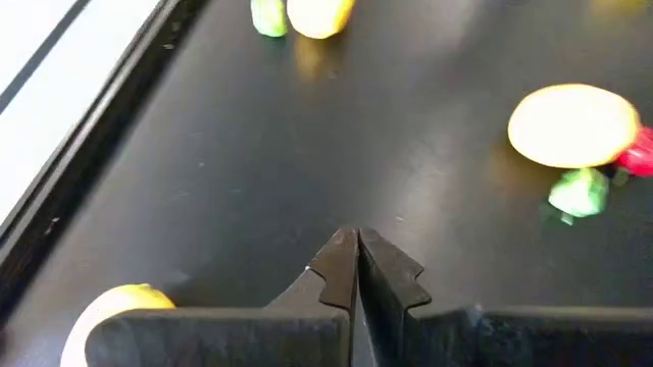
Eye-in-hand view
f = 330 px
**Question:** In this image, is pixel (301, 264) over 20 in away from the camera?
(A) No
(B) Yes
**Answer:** (A) No

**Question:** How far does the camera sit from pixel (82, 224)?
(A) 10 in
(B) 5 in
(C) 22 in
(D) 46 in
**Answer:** (A) 10 in

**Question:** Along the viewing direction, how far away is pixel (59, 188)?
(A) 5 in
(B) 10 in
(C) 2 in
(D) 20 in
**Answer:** (B) 10 in

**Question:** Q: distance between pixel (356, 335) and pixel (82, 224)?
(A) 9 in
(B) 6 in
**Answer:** (A) 9 in

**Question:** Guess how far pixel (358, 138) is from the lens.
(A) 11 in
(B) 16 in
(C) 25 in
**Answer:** (A) 11 in

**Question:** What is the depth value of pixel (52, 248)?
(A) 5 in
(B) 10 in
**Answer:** (B) 10 in

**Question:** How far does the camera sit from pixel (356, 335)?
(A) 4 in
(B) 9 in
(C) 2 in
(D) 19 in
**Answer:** (B) 9 in

